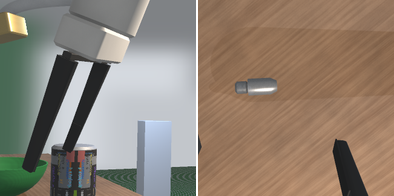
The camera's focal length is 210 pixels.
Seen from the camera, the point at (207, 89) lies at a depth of 0.231 metres.
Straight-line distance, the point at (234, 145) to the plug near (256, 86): 0.081 metres.
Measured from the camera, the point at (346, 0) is 0.236 metres away.
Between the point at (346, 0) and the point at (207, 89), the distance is 0.185 metres.
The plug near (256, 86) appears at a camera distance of 0.221 metres.
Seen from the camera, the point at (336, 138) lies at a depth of 0.270 metres.
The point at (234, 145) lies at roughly 0.250 metres from the camera.
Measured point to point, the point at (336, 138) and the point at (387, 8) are 0.164 metres apart.
